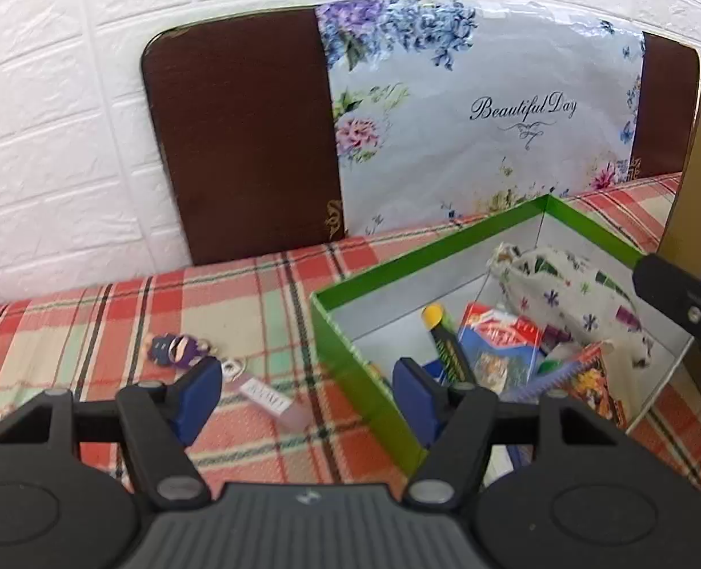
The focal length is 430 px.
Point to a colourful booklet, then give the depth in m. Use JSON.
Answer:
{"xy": [597, 384], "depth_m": 0.236}

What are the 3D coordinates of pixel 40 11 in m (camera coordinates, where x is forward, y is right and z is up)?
(0.251, -0.276, 0.250)

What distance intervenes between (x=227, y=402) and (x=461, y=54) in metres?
0.396

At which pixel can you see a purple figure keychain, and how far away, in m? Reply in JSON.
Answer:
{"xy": [177, 350], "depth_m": 0.325}

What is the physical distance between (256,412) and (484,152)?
375 mm

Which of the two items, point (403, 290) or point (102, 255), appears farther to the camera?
point (102, 255)

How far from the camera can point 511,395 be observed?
0.807 ft

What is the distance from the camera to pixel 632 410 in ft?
0.762

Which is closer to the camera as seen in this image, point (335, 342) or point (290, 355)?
point (335, 342)

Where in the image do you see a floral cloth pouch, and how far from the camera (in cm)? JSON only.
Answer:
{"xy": [568, 286], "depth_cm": 27.2}

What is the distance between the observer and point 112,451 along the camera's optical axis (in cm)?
26.8

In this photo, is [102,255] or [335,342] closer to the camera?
[335,342]

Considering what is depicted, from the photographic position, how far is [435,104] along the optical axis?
0.412 m

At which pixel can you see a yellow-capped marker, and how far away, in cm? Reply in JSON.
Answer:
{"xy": [443, 338], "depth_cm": 26.6}

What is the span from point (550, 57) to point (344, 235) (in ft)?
1.092

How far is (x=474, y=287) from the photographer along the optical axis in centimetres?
39.7

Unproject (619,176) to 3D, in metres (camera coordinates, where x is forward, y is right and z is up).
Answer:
(0.561, 0.428, 0.162)

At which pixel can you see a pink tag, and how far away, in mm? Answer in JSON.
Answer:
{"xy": [277, 401], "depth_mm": 290}

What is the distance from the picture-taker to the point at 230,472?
263 millimetres

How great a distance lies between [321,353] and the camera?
1.071 feet

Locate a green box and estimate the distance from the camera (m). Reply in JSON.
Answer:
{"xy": [363, 384], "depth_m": 0.263}

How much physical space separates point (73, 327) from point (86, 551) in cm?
40.8

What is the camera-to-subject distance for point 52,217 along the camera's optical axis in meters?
0.377
